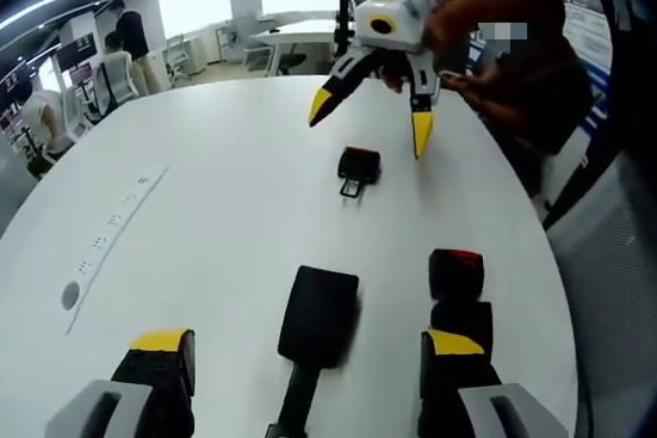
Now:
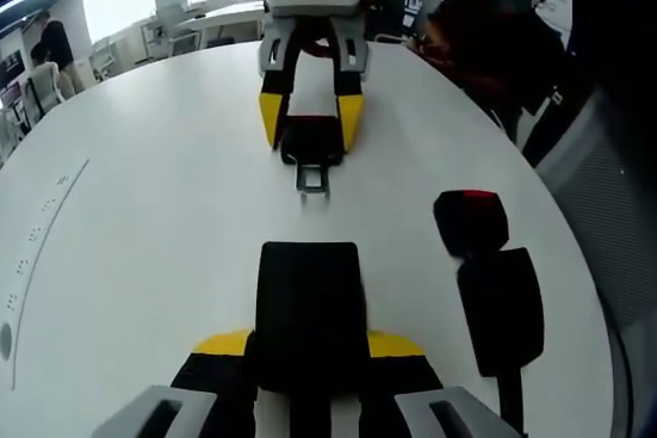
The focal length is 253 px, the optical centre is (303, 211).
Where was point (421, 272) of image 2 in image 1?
[406, 302]
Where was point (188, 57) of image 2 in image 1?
[261, 81]
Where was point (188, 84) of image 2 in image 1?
[260, 112]
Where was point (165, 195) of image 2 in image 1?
[233, 211]
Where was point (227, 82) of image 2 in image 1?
[293, 117]
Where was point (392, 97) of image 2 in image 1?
[431, 150]
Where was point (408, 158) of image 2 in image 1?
[426, 210]
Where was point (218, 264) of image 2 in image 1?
[266, 268]
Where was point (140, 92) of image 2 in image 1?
[216, 110]
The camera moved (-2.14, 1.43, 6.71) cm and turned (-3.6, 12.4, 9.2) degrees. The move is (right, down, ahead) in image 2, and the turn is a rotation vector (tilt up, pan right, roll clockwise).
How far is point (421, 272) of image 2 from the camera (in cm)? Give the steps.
Same point in image 1: (406, 302)
Lens distortion: too large to triangulate
Depth ≈ 14.6 cm
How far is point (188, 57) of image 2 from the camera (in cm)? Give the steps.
Same point in image 1: (261, 81)
Lens distortion: too large to triangulate
Depth ≈ 48.0 cm
